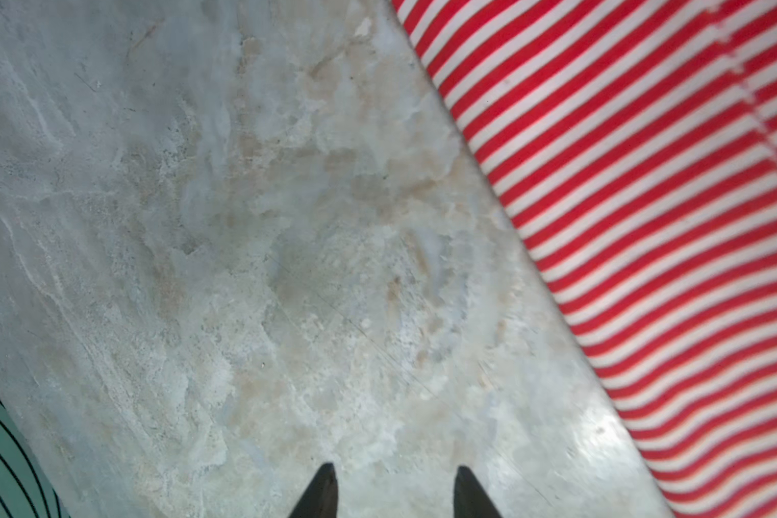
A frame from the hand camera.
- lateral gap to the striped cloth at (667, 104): right: 0.098 metres
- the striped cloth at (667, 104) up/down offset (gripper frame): up: 0.085 metres
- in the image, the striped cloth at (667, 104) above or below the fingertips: above
